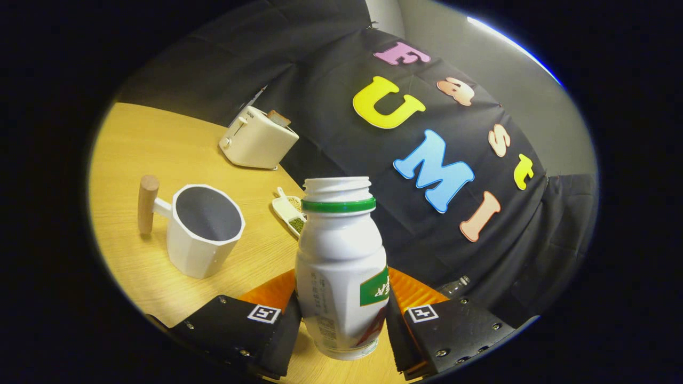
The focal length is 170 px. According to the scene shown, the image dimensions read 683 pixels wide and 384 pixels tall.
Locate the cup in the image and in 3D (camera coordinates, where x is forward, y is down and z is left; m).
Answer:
(205, 230), at (0.150, 0.041, 0.159)

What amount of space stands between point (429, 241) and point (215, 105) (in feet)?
3.926

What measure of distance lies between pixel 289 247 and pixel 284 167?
53.2 cm

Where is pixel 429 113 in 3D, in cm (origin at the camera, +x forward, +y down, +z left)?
(60.9, -42.8, -37.0)

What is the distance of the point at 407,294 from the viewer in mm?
90

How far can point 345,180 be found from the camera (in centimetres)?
8.4

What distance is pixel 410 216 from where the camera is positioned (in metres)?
0.687

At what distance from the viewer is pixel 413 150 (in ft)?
2.123

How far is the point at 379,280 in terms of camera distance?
0.278 feet

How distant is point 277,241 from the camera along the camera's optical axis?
29.7cm

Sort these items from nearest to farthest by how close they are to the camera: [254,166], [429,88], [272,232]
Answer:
[272,232]
[254,166]
[429,88]

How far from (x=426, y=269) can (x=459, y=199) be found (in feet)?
1.322

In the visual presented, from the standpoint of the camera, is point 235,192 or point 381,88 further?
point 381,88

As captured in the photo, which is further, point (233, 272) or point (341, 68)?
point (341, 68)

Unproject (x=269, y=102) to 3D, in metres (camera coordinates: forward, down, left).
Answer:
(0.701, -0.568, 0.386)

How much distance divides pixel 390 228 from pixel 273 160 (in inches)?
21.20

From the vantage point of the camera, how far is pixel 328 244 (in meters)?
0.081

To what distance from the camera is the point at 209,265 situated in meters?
0.123
